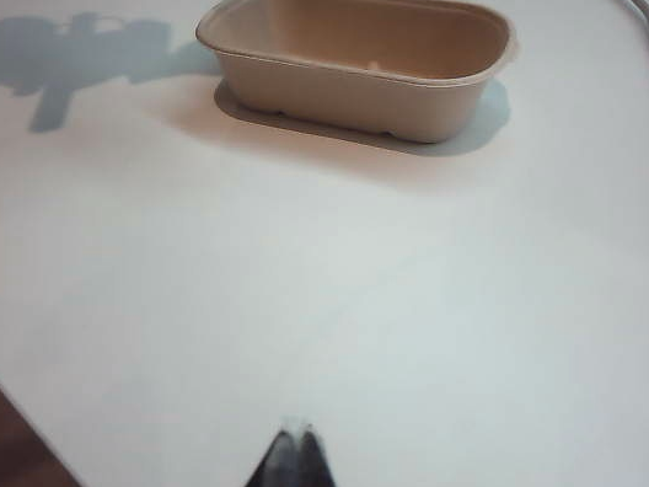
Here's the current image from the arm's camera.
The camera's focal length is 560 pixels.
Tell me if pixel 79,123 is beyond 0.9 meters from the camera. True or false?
false

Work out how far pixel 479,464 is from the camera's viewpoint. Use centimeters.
19.3 centimeters

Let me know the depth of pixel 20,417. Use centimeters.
21.4 centimeters

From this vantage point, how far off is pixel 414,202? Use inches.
11.5 inches

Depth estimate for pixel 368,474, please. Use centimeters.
19.2 centimeters

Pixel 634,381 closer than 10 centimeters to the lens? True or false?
false

